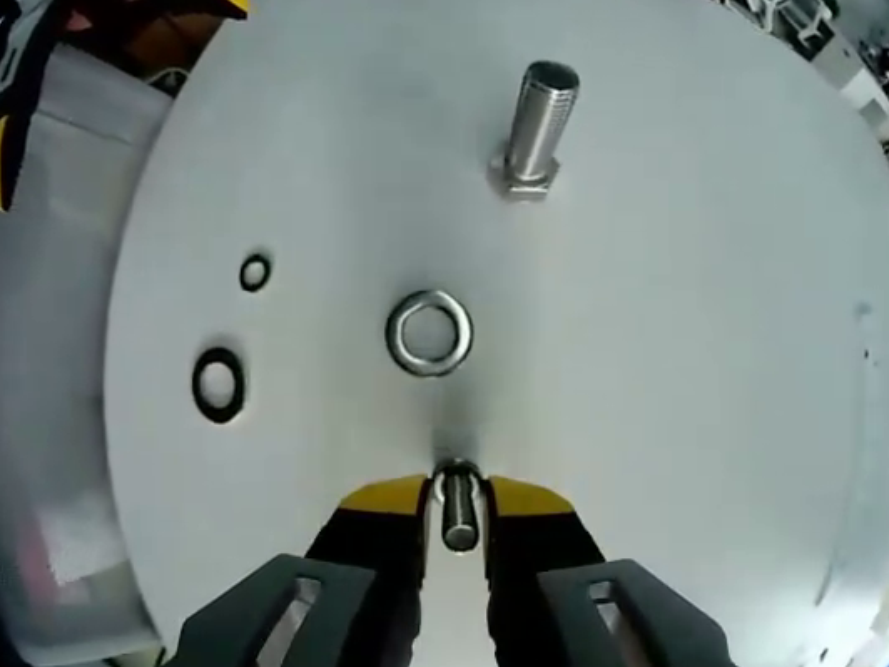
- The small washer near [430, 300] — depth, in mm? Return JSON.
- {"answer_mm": 145}
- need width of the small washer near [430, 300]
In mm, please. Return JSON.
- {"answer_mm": 35}
